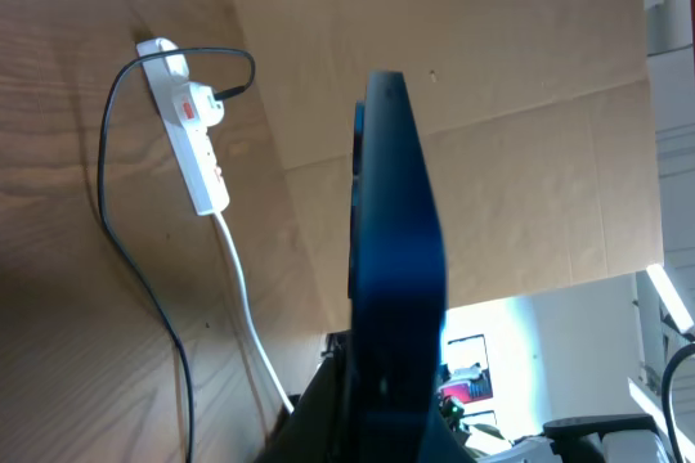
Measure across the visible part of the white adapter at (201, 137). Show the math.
Real size ~ 18.5 cm
Edge pixels: (171, 56), (226, 204)
Size in the image = sqrt((226 - 171)**2 + (204 - 56)**2) = 158 px
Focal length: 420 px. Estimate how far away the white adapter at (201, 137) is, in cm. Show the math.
Depth = focal length * real size / size in the image = 420 * 18.5 / 158 = 49.2 cm
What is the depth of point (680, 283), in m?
3.153
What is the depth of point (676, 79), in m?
2.785
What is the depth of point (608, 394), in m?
3.458
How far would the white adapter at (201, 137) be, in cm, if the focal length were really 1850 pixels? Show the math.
Depth = focal length * real size / size in the image = 1850 * 18.5 / 158 = 216.6 cm
